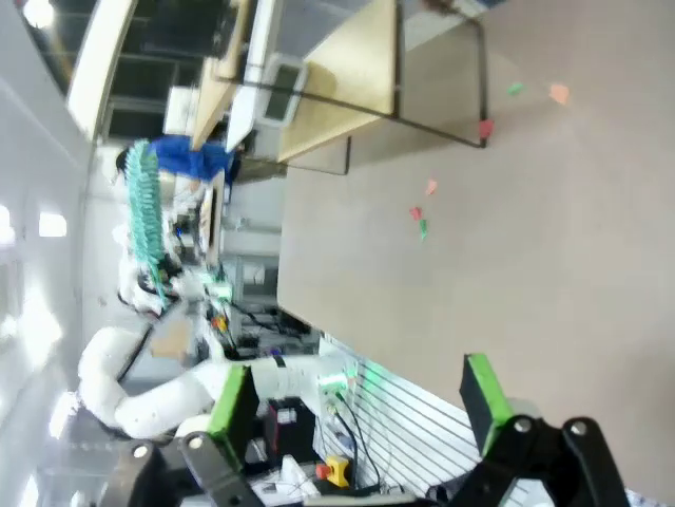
the duster near (142, 226) distance from the shelf near (348, 79) (meters): 0.54
foreground pick, the duster near (142, 226) vs the shelf near (348, 79): shelf
the spot at pixel (39, 299)-the spot at pixel (468, 344) closer to camera: spot at pixel (468, 344)
